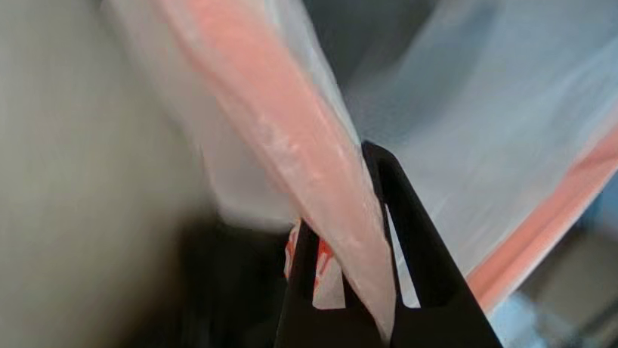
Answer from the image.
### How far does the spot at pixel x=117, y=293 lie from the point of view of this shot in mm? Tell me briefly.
567 millimetres, roughly.

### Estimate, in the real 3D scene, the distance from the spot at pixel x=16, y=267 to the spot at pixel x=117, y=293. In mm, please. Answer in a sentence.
That's roughly 114 millimetres.

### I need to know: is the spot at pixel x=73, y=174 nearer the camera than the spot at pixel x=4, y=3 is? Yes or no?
no

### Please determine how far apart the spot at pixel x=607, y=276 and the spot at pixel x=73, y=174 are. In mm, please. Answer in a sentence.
The distance is about 1064 millimetres.

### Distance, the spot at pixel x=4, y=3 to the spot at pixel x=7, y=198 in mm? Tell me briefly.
Estimated: 176 millimetres.

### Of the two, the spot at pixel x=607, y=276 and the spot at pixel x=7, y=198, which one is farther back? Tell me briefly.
The spot at pixel x=607, y=276, by depth.

